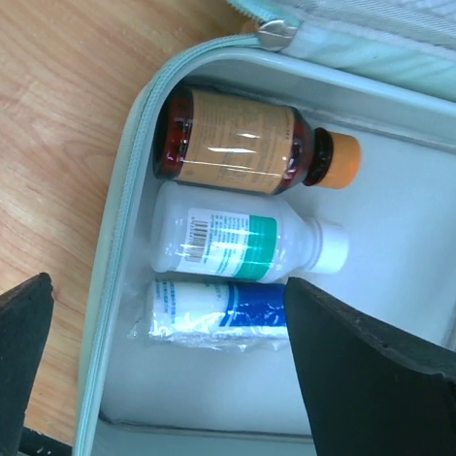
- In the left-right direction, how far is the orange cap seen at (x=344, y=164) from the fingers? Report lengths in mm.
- 86 mm right
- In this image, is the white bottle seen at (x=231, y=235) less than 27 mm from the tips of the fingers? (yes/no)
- no
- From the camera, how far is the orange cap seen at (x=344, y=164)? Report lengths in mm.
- about 205 mm
